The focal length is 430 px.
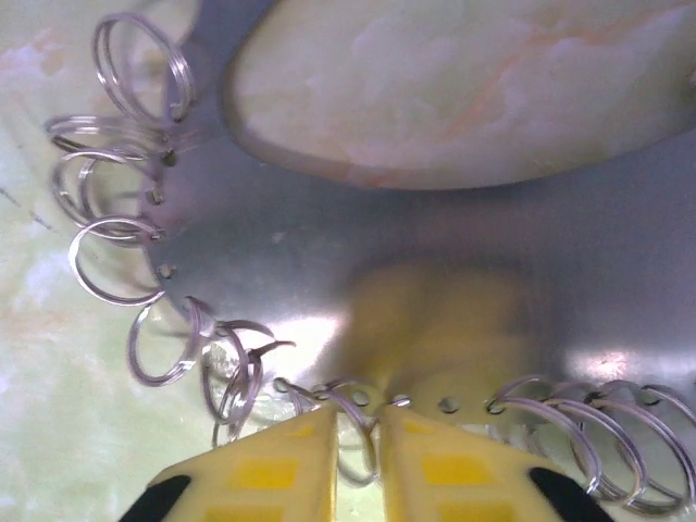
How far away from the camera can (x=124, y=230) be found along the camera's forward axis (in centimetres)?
10.4

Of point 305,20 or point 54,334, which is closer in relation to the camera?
point 305,20

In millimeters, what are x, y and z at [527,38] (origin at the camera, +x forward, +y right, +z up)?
(76, 32, 41)

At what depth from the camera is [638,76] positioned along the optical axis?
74 millimetres

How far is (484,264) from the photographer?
85mm

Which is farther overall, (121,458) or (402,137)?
(121,458)

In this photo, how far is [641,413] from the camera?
82 millimetres

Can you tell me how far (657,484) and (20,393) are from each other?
17.0cm

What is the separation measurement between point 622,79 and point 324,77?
5.5cm

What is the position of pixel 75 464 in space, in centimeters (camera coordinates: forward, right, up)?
(13.0, -8.5, -6.3)

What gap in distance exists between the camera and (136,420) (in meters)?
0.120

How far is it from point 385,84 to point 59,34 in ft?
0.256

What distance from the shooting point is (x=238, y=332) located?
0.331ft

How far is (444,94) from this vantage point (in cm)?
8.2

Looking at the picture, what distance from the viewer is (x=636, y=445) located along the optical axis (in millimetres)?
86

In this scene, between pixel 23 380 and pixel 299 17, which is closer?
pixel 299 17

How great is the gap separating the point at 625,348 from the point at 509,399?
0.025m
